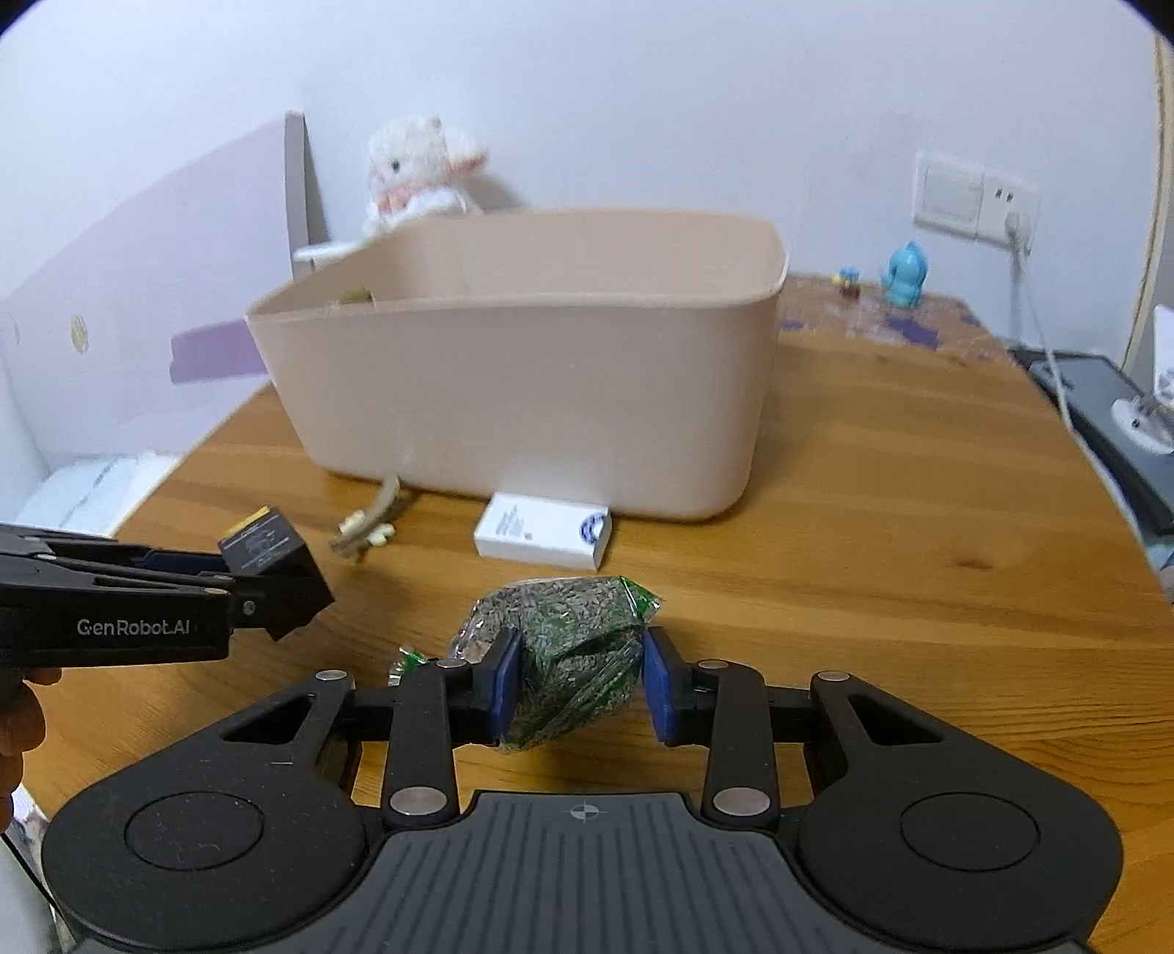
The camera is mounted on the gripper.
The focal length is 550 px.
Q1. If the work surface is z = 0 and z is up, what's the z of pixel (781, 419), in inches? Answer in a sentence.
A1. Relative to the work surface, the height of pixel (781, 419) is 0.0 inches.

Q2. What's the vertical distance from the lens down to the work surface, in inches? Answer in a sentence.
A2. The lens's height over the work surface is 7.4 inches.

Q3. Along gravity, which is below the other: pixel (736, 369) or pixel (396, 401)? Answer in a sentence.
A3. The one that's lower is pixel (396, 401).

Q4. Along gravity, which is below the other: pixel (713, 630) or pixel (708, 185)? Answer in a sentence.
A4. The one that's lower is pixel (713, 630).

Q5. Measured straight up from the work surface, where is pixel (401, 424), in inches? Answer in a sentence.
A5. Relative to the work surface, the height of pixel (401, 424) is 2.2 inches.

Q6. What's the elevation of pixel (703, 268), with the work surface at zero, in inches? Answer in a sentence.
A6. Relative to the work surface, the height of pixel (703, 268) is 3.1 inches.

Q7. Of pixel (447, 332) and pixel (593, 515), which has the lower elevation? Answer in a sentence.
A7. Of pixel (447, 332) and pixel (593, 515), pixel (593, 515) is lower.

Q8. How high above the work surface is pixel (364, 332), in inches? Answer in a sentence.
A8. Relative to the work surface, the height of pixel (364, 332) is 4.3 inches.

